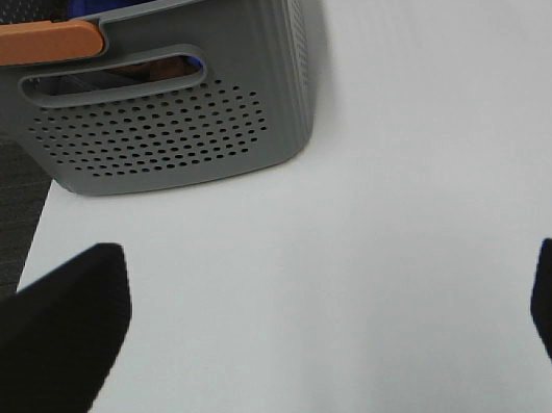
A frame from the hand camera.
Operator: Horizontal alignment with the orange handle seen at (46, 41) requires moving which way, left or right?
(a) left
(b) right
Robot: (a) left
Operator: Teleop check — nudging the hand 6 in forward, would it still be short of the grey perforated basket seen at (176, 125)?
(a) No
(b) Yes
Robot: (b) Yes
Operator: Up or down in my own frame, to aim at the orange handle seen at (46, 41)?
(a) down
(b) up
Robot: (b) up
